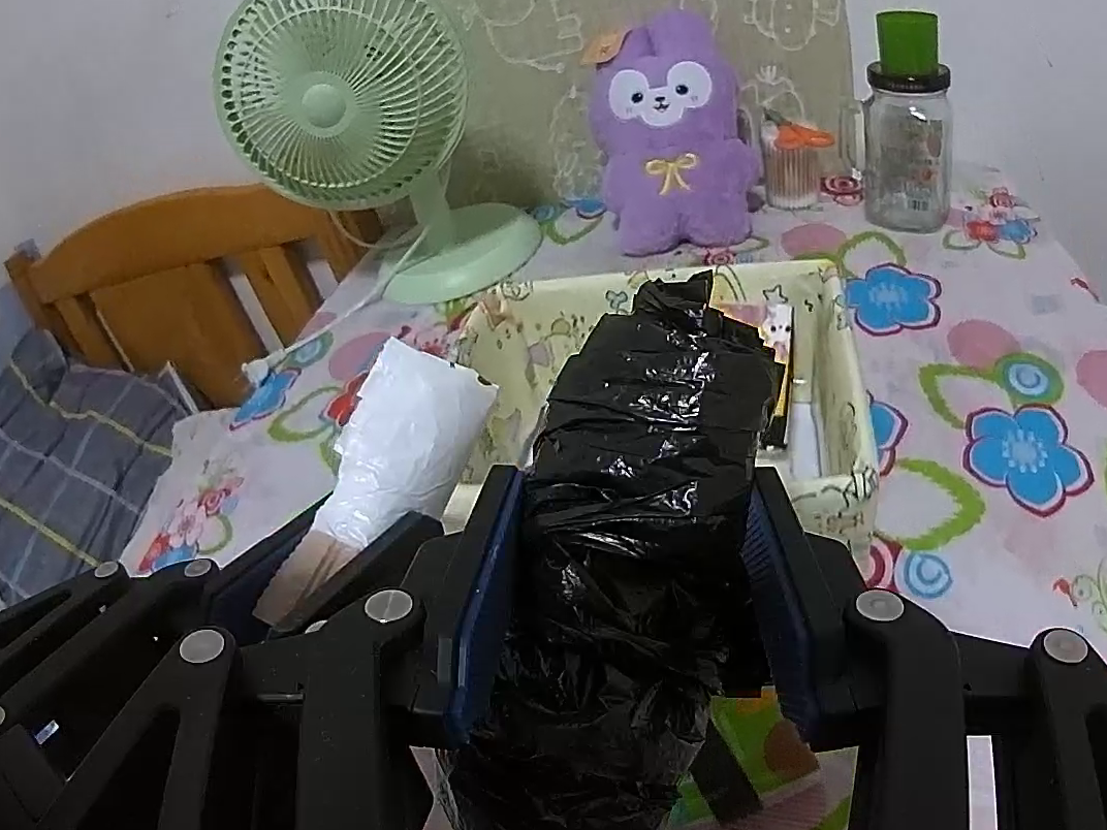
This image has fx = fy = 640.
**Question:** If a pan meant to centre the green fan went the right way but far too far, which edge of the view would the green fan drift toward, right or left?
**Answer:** right

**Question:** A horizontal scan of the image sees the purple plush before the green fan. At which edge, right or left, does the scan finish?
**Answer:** left

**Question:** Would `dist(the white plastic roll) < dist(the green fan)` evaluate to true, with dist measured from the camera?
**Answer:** yes

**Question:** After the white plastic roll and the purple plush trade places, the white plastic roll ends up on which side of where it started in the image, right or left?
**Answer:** right

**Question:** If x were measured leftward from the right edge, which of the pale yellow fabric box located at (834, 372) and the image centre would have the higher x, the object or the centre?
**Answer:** the centre

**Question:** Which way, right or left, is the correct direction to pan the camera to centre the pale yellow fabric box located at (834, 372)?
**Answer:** right

